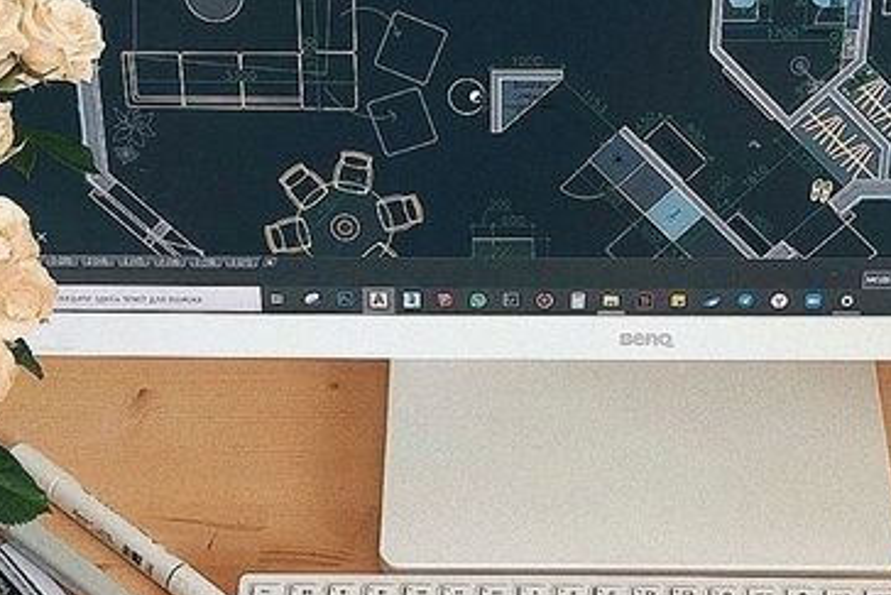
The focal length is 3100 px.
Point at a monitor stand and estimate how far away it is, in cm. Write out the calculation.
Location: (640, 468)
Endpoints: (390, 464), (889, 473)
Size in pixels = √((889 − 390)² + (473 − 464)²) = 499 px
True size ≈ 24.0 cm
Depth = focal length × true size ÷ size in pixels = 3100 × 24.0 ÷ 499 = 149.1 cm
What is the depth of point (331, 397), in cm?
155.2
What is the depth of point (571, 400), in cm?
152.1
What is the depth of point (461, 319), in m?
1.443
